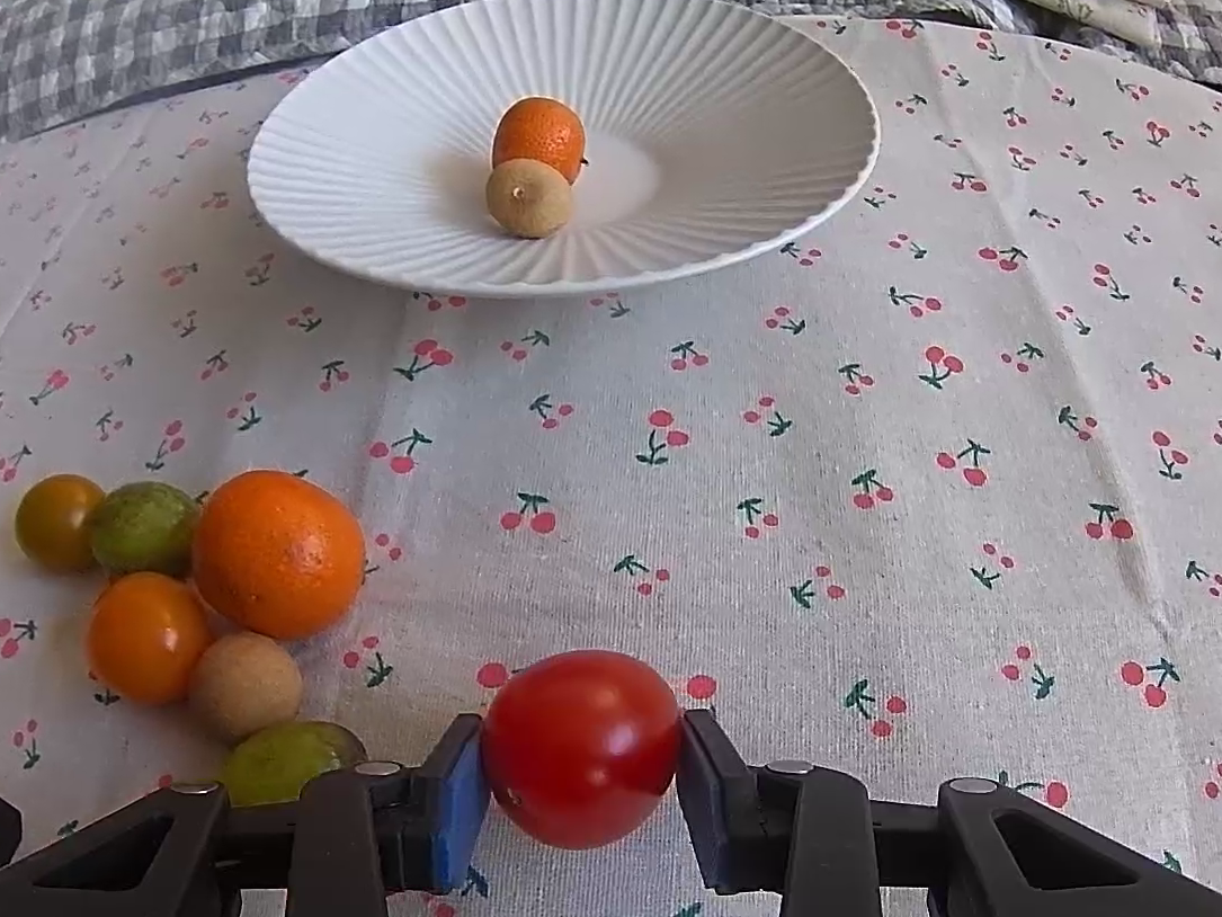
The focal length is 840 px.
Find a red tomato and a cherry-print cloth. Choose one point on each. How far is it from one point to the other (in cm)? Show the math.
Red tomato: pixel (581, 747), depth: about 12.3 cm
Cherry-print cloth: pixel (1035, 426), depth: about 21.7 cm
Difference across the image: about 14.5 cm
Depth difference = 21.7 - 12.3 = 9.4 cm
Total distance = sqrt(difference across the image^2 + depth difference^2) = sqrt(14.5^2 + 9.4^2) = 17.3 cm
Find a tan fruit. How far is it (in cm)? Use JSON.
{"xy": [529, 197], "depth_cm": 24.6}
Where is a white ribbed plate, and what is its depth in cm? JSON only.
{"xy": [697, 88], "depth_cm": 29.4}
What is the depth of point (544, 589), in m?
0.201
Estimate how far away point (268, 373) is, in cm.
25.0
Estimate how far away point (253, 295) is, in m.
0.276
